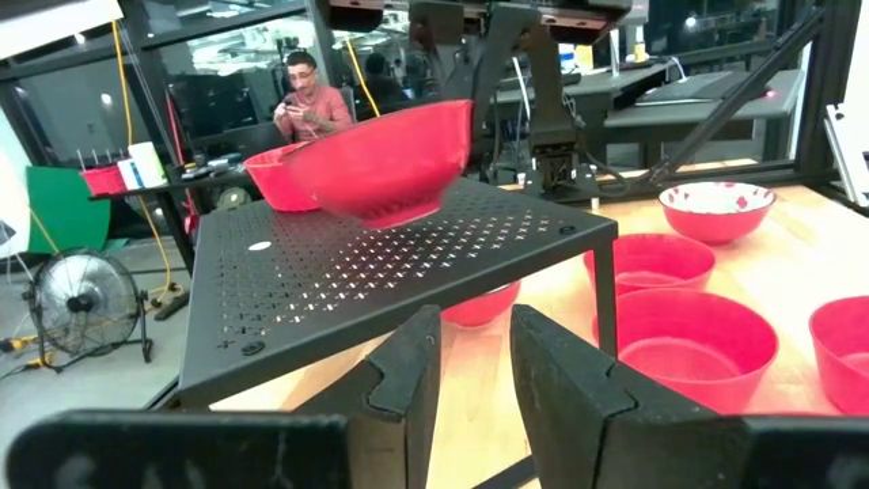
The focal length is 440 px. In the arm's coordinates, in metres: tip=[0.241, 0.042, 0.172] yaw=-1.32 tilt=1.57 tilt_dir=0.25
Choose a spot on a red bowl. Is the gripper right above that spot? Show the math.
Red bowl: pixel (378, 170)
Where the gripper would land: (496, 450)
Gap right in the picture ~ -0.038 m
Gap up in the picture ~ 0.127 m
Picture right, in the arm's axes = (cos(yaw), sin(yaw)) = (cos(-1.32), sin(-1.32)) = (0.248, -0.969)
Picture up, in the arm's axes = (-sin(yaw), cos(yaw)) = (0.969, 0.248)
Move = gap right * picture right + gap up * picture up = -0.038 * (0.248, -0.969) + 0.127 * (0.969, 0.248) = (0.114, 0.068) m
New position = tip + move = (0.241, 0.042) + (0.114, 0.068) = (0.355, 0.110) m
Distance to move = sqrt(0.114**2 + 0.068**2) = 0.133 m
Lined up (within 0.02 m)? 0.133 >= 0.02, so no
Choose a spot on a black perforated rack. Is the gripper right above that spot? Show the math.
Black perforated rack: pixel (312, 283)
Where the gripper would land: (496, 450)
Gap right in the picture ~ -0.086 m
Gap up in the picture ~ 0.125 m
Picture right, in the arm's axes = (cos(yaw), sin(yaw)) = (cos(-1.32), sin(-1.32)) = (0.248, -0.969)
Picture up, in the arm's axes = (-sin(yaw), cos(yaw)) = (0.969, 0.248)
Move = gap right * picture right + gap up * picture up = -0.086 * (0.248, -0.969) + 0.125 * (0.969, 0.248) = (0.100, 0.114) m
New position = tip + move = (0.241, 0.042) + (0.100, 0.114) = (0.341, 0.156) m
Distance to move = sqrt(0.100**2 + 0.114**2) = 0.152 m
Lined up (within 0.02 m)? 0.152 >= 0.02, so no
